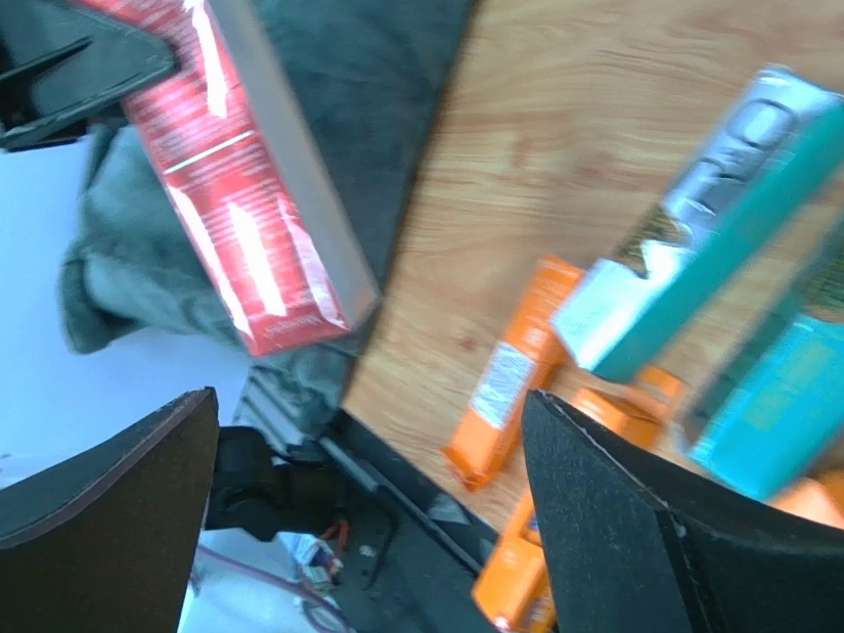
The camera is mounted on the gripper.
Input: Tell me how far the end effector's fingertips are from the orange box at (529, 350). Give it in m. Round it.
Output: 0.32
